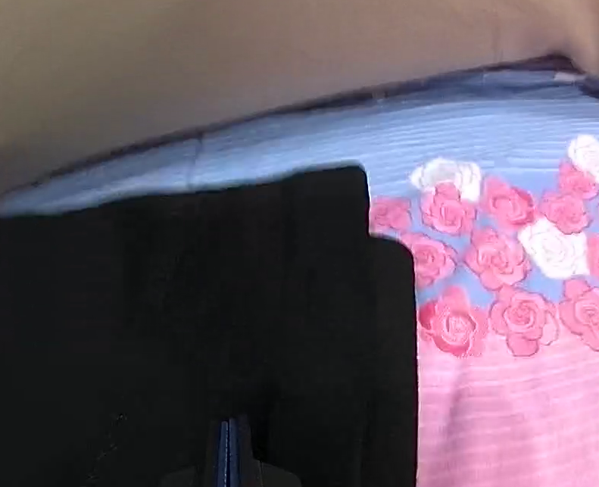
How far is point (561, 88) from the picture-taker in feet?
1.004

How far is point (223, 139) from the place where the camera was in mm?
319

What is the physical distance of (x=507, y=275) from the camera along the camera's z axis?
20.6 centimetres

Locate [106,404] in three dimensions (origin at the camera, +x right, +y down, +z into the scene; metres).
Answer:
(-0.070, 0.058, 0.153)

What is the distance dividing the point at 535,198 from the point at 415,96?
4.69 inches

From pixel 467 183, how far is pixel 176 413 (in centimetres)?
19.4

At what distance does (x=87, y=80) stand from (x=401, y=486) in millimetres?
264

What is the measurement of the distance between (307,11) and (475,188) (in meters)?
0.132

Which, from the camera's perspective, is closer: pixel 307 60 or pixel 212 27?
pixel 212 27

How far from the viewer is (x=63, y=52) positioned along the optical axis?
8.82 inches

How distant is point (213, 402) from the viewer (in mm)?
151

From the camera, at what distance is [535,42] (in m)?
0.281

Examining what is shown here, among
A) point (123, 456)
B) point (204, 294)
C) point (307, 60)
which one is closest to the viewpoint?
point (123, 456)

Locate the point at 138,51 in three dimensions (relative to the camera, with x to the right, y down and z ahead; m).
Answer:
(-0.086, -0.111, 0.238)

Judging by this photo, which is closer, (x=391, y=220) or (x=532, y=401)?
(x=532, y=401)

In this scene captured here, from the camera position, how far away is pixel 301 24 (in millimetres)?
247

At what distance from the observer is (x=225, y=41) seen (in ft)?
0.813

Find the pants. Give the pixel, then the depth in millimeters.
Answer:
[96, 369], 161 millimeters
